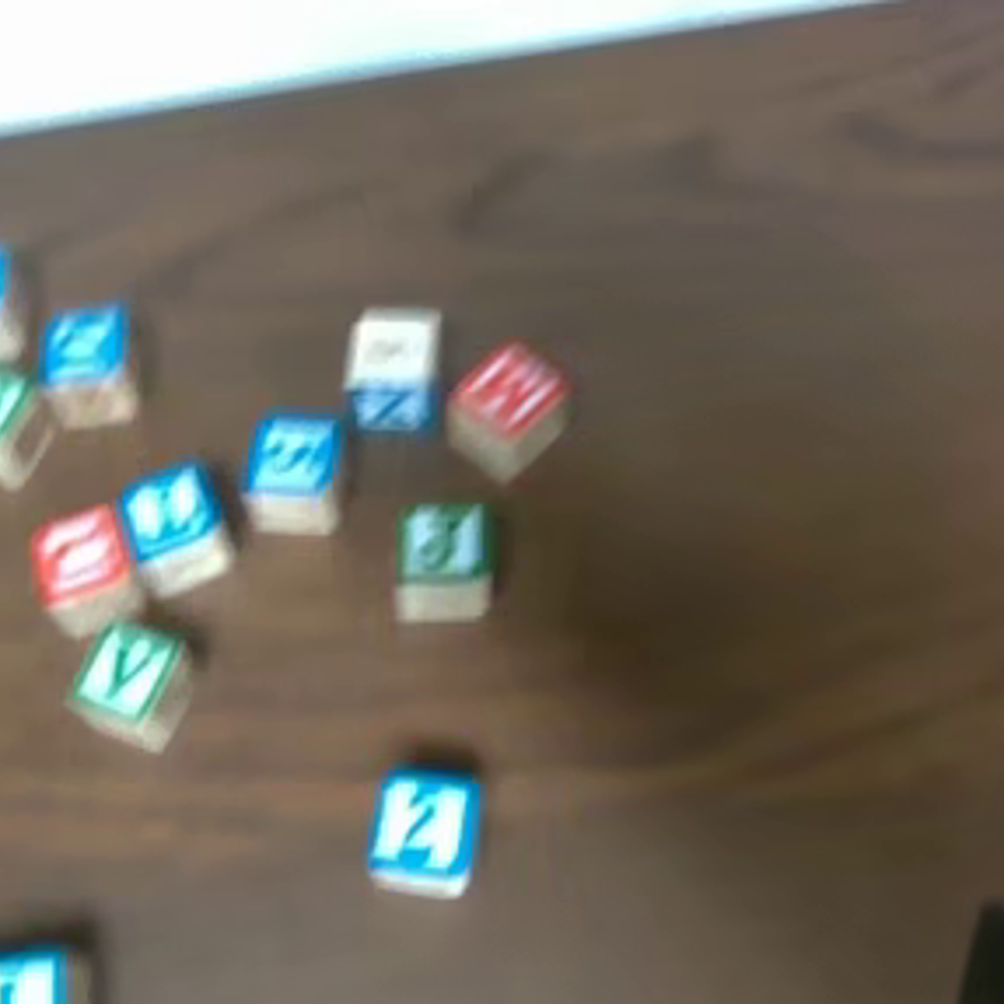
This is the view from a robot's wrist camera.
If x were measured rightward from the left edge, which of the blue-faced cube at column 169, row 508 and the image centre would have the higher x, the object or the centre?
Answer:
The centre
If I add a logo on one half, which half keeps it off the blue-faced cube at column 169, row 508, left or right?
Answer:
Right
